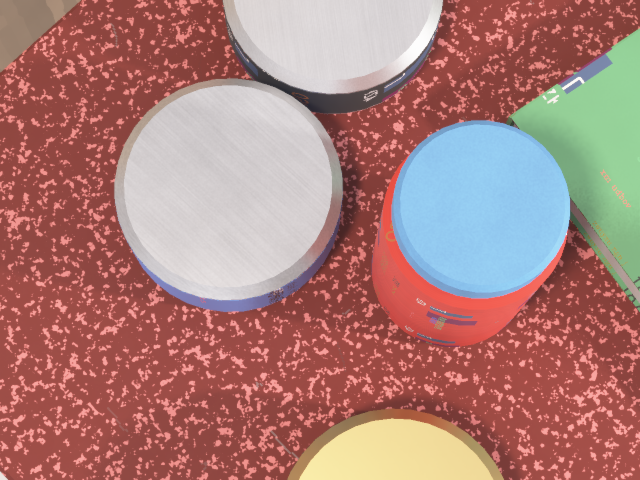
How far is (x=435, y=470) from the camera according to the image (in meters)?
0.539

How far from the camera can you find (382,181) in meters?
0.597

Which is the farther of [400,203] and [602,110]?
[602,110]

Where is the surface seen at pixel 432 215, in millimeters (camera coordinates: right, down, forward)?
(35, -8, 478)

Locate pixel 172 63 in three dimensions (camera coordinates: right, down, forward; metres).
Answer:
(-0.059, -0.071, 0.606)

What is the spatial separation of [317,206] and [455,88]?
3.41 inches

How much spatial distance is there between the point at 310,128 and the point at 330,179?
21 mm

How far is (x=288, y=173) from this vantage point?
1.840ft

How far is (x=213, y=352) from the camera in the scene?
582mm

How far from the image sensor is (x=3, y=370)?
580 millimetres

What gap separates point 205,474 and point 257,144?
12.6 cm

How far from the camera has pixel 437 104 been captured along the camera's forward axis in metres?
0.604

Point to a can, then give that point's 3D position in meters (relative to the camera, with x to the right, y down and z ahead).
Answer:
[229, 194], at (-0.033, -0.017, 0.559)

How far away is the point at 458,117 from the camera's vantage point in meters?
0.603

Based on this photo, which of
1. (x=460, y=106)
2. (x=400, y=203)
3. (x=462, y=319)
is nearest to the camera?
(x=400, y=203)

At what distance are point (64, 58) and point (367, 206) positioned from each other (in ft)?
0.443

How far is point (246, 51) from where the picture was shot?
1.884ft

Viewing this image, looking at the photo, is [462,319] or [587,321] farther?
[587,321]
